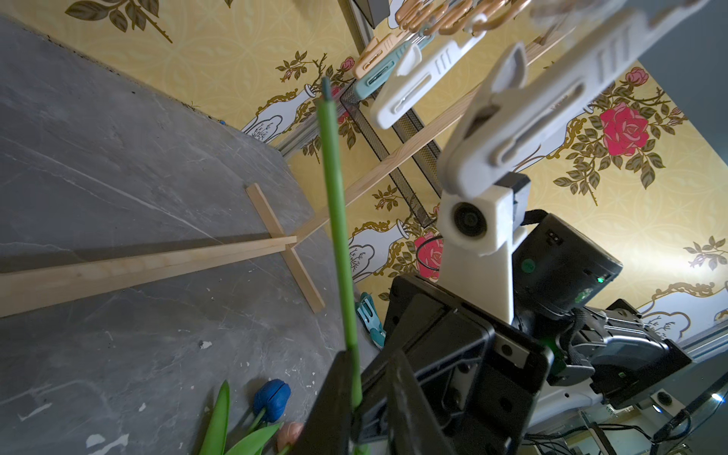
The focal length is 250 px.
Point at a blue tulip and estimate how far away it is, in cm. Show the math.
Position in the image: (274, 394)
Edge pixels: (255, 393), (285, 405)
Apparent span = √((285 - 255)² + (405 - 393)²) = 32 px
Physical span ≈ 3.6 cm
Depth = focal length × physical span / apparent span = 250 × 3.6 / 32 = 28.1 cm
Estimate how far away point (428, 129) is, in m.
0.43
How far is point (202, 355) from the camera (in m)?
0.27
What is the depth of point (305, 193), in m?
0.86
